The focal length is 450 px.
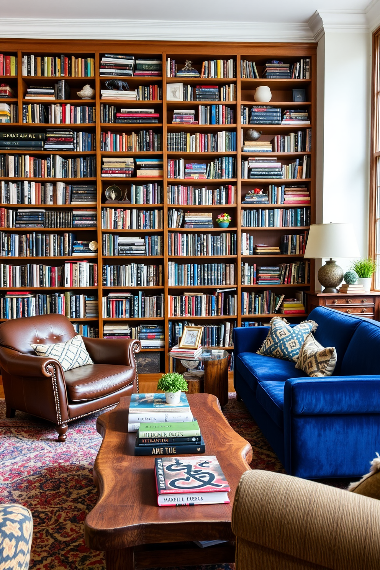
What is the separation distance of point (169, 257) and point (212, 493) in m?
3.35

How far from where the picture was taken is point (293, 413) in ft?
7.20

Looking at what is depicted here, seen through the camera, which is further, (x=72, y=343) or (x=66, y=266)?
(x=66, y=266)

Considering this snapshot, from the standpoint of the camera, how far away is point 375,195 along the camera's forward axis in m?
4.32

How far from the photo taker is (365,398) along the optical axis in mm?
2166

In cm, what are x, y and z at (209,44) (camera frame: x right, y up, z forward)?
(20, 238, 442)

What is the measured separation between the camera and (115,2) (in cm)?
395

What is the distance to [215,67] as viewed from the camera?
14.7 ft

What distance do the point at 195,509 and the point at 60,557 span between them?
77cm

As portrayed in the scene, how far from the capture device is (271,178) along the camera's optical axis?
457cm

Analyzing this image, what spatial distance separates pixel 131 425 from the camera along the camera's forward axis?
2123 millimetres

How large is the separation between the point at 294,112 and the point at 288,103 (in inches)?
4.8

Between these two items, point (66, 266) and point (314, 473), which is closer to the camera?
point (314, 473)

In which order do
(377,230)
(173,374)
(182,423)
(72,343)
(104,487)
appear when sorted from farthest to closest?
(377,230), (72,343), (173,374), (182,423), (104,487)

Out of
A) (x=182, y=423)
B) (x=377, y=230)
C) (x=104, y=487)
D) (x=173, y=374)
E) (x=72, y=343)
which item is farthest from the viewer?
(x=377, y=230)

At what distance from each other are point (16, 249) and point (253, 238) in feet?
8.00

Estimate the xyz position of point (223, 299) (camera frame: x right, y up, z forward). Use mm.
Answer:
(348, -149, 4633)

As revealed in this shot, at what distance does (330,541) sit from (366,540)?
0.23 ft

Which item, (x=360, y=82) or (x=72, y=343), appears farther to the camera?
(x=360, y=82)

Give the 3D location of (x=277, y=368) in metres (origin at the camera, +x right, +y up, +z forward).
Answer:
(0.62, -0.58, 3.13)

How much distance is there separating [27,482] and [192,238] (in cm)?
278

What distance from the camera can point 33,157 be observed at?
4484 mm

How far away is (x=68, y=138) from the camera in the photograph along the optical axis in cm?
445
